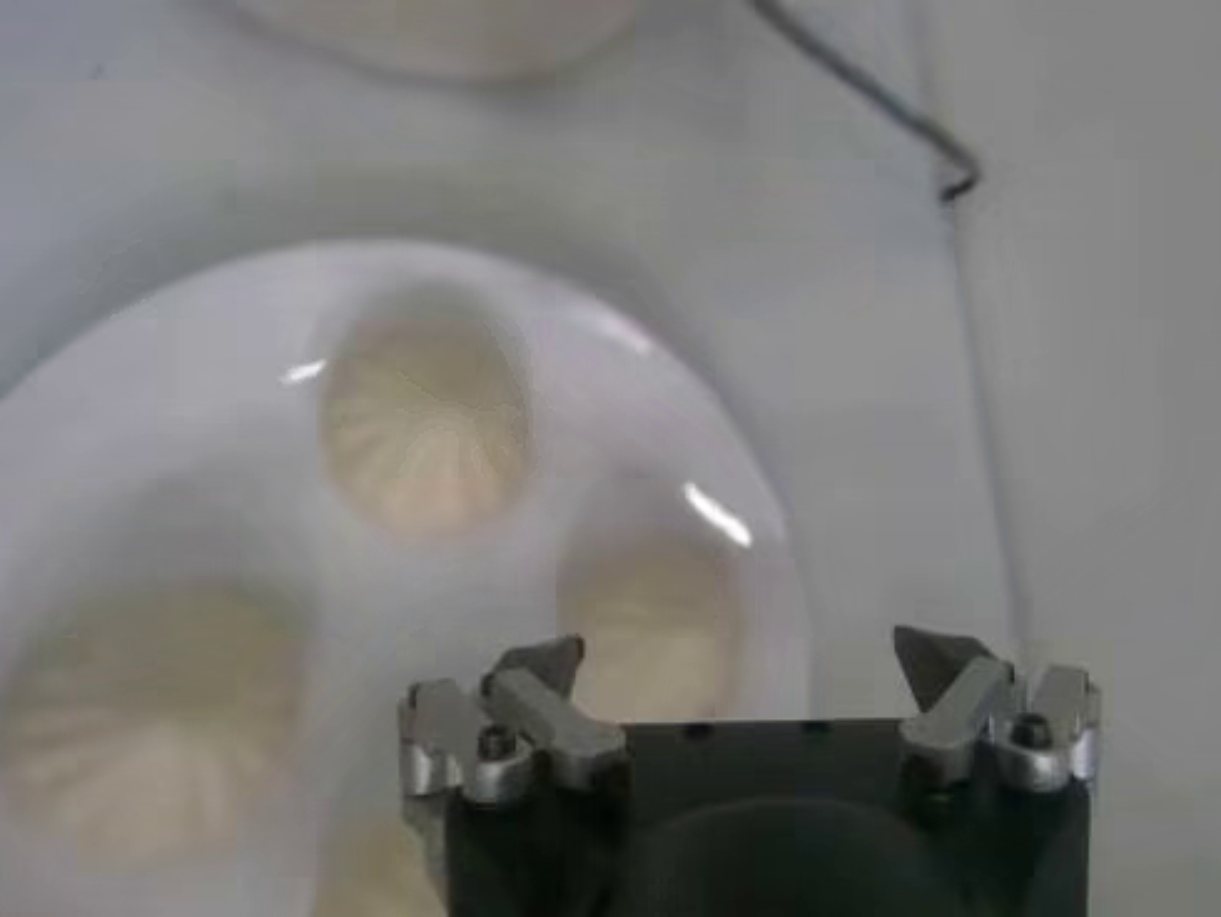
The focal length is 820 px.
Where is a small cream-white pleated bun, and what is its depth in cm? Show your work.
Position in the image: (148, 706)
Endpoints: (145, 594), (145, 858)
Apparent size = 858 - 594 = 264 px
Physical size ~ 8.4 cm
Distance = focal length * physical size / apparent size = 820 * 8.4 / 264 = 26.1 cm
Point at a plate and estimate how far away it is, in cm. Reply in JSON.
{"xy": [135, 477], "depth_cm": 27.6}
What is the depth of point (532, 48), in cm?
39.5
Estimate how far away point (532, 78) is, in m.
0.399
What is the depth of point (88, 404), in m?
0.266
